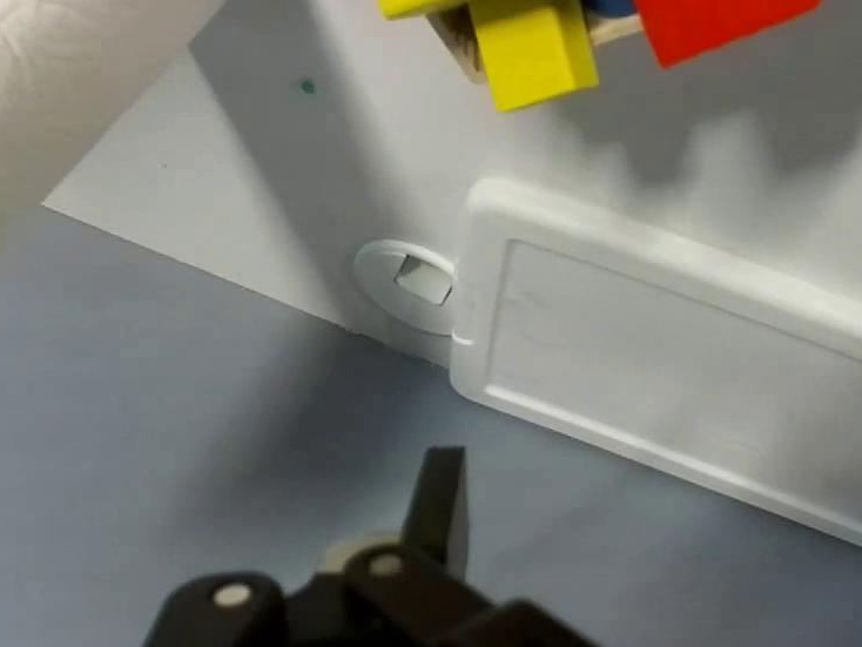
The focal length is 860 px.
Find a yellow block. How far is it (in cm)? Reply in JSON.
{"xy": [525, 15], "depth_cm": 23.7}
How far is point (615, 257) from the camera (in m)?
0.40
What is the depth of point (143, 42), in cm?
28.1
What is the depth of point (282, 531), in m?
0.50
